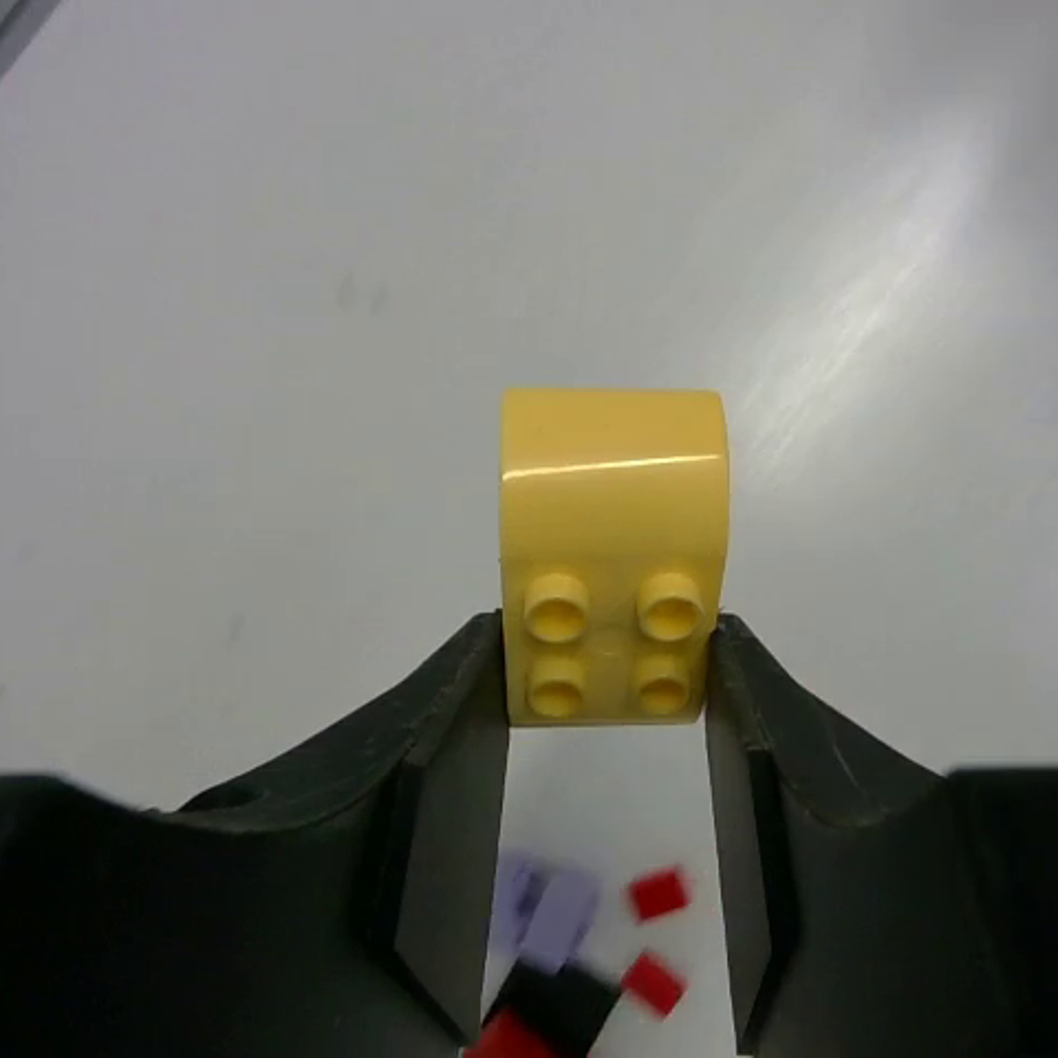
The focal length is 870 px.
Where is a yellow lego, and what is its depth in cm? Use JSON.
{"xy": [611, 501], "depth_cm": 11.5}
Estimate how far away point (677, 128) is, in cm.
40.0
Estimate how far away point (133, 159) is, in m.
0.42
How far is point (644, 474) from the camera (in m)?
0.11
